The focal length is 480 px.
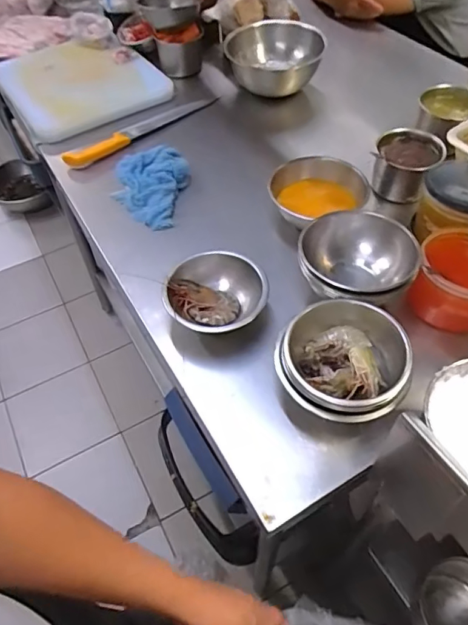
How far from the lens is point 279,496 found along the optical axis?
595 millimetres

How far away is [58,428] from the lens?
1516 mm

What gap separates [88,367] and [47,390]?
0.15 metres

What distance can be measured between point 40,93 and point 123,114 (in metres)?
0.21

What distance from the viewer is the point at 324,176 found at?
34.40 inches

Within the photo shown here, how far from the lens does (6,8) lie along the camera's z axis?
4.323 feet

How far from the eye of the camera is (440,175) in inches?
32.55

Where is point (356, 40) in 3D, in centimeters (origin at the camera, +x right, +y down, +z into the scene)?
(34.7, -77.4, 135.8)

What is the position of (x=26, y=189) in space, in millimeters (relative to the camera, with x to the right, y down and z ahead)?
(-879, -519, 1985)

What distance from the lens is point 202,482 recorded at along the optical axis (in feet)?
3.71

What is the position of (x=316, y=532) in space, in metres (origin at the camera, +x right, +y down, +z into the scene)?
(0.188, 0.505, 1.119)

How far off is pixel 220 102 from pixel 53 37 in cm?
50.6

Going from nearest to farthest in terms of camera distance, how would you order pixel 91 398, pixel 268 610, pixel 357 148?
pixel 268 610, pixel 357 148, pixel 91 398

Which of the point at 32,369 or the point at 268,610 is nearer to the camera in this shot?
the point at 268,610

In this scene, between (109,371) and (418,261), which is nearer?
(418,261)

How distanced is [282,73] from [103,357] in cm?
105.1

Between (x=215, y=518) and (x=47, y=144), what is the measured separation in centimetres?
88.1

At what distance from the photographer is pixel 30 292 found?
5.865ft

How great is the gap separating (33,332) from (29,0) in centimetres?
104.1

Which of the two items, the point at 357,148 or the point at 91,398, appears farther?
the point at 91,398

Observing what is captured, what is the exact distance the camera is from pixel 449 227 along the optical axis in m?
0.73

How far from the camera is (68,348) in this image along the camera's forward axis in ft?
5.58

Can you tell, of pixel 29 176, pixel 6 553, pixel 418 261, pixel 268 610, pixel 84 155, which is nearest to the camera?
pixel 6 553
